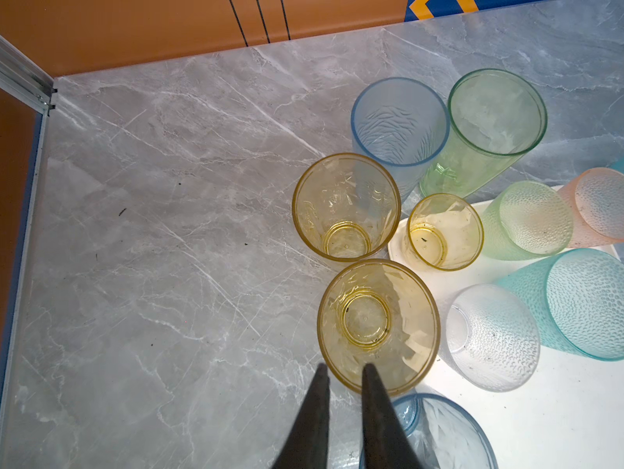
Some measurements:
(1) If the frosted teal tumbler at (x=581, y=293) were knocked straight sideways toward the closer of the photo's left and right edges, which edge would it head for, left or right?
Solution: right
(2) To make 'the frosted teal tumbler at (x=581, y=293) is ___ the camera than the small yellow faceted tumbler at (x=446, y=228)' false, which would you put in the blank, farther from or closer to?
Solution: farther from
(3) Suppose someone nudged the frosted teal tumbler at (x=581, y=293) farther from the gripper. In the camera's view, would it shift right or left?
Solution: right
